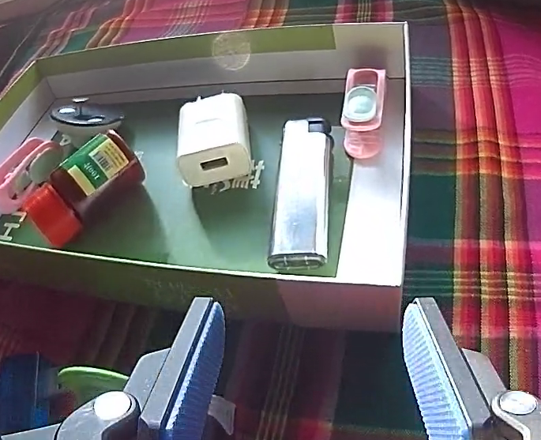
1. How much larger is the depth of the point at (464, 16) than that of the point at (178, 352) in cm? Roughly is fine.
18 centimeters
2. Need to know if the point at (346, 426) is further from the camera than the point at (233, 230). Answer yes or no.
No
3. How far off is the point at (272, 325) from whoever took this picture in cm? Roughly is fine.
18 centimeters
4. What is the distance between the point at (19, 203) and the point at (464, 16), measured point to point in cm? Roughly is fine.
29 centimeters
